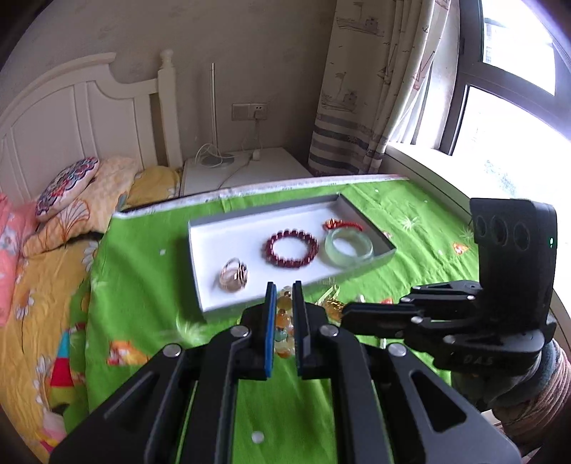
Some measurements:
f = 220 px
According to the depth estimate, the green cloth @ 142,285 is 256 mm from the camera.
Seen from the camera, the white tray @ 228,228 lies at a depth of 355 mm.
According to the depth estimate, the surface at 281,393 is 180 mm from the camera.
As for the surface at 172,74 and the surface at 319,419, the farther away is the surface at 172,74.
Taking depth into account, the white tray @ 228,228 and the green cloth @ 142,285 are 166 mm apart.
